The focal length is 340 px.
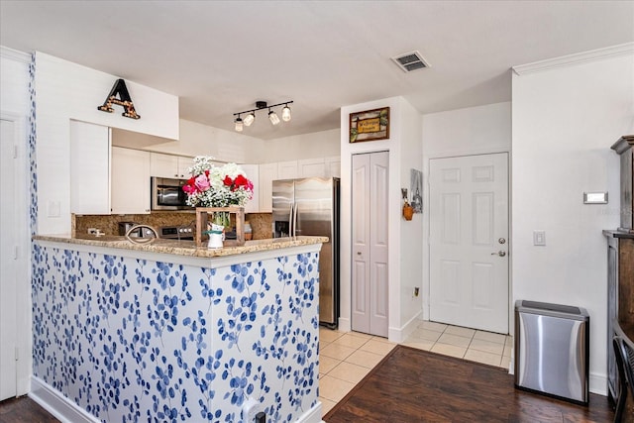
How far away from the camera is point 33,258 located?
263 cm

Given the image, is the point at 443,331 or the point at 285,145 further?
the point at 285,145

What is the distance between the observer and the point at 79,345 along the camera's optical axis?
221 centimetres

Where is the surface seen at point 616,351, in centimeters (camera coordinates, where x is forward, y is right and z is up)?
(149, 129, -60)

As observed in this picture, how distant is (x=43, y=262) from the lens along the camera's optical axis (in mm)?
2535

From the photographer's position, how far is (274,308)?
6.22ft

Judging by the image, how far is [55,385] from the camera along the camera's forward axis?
2.42 metres

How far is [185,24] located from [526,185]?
2.84m

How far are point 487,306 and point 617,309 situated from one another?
1.69 meters

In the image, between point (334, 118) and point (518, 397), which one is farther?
point (334, 118)

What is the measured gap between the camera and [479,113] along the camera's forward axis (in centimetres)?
393

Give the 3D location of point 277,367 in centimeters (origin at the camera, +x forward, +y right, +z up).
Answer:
(193, -22, -87)

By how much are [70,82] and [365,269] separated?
3.23 meters

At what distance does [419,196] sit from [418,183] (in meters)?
0.15

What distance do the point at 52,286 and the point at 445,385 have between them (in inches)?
118

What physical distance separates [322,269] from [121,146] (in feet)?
8.58

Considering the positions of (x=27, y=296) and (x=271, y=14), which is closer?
(x=271, y=14)

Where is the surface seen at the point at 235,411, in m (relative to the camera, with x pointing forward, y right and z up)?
(1.66, -0.39, -0.96)

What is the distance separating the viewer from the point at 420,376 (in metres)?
2.87

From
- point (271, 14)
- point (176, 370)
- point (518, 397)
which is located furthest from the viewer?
point (518, 397)

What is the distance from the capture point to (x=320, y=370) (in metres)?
3.01

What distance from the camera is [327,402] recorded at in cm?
249

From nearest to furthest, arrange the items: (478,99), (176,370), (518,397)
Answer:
(176,370)
(518,397)
(478,99)
